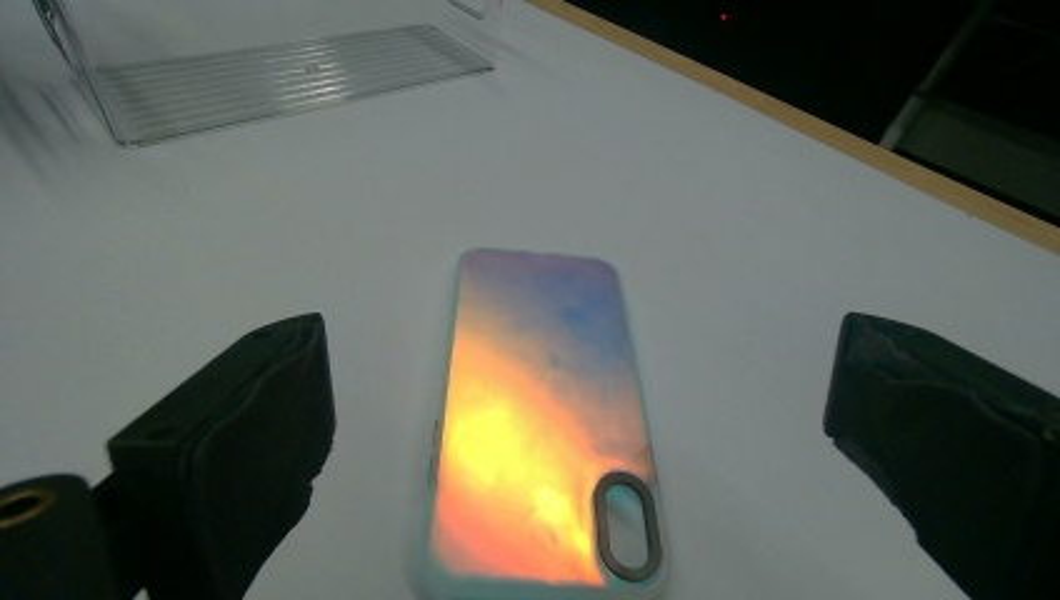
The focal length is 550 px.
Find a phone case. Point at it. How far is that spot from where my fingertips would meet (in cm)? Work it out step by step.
Where the fingertips would meet: pixel (571, 331), depth ≈ 11.2 cm
Phone case: pixel (546, 511), depth ≈ 16.6 cm
Forward = object depth - fingertip depth = 16.6 - 11.2 = 5.4 cm
Right of the fingertips ≈ -0.4 cm
Down from the fingertips ≈ 5.8 cm
Distance = √(forward² + right² + down²) = √(5.4² + (-0.4)² + 5.8²) = 7.9 cm
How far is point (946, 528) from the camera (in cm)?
6.9
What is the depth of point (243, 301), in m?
0.22
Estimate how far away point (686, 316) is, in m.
0.25
